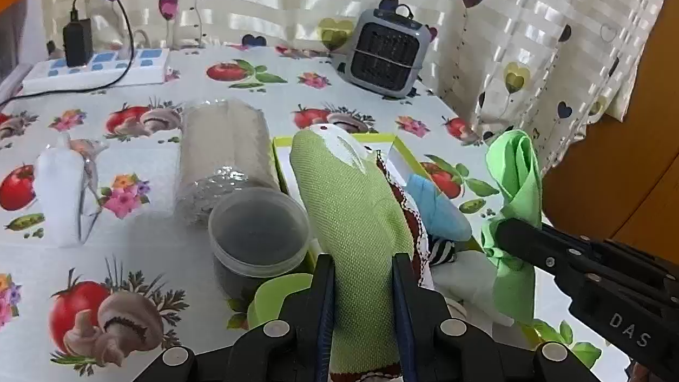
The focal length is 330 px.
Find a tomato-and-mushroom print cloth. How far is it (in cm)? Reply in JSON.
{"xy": [91, 308], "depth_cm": 17.4}
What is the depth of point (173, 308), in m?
0.20
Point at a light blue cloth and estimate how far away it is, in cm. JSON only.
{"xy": [437, 205], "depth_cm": 27.8}
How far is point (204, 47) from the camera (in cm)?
51.9
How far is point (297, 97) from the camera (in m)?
0.47
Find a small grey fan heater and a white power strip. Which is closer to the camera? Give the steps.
Small grey fan heater: pixel (388, 59), depth ~ 50.2 cm
White power strip: pixel (96, 70), depth ~ 35.1 cm
Depths: 35.1 < 50.2
Closer: white power strip
